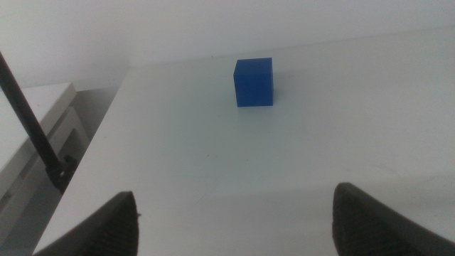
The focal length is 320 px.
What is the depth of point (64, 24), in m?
0.572
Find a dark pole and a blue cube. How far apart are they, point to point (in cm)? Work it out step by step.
Dark pole: at (28, 121), depth ≈ 41.0 cm
Blue cube: at (254, 81), depth ≈ 40.8 cm
Difference across the image ≈ 29.0 cm
Depth difference = 41.0 - 40.8 = 0.2 cm
Total distance = √(difference across the image² + depth difference²) = √(29.0² + 0.2²) = 29.0 cm
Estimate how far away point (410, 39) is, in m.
0.558
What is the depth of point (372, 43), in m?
0.566
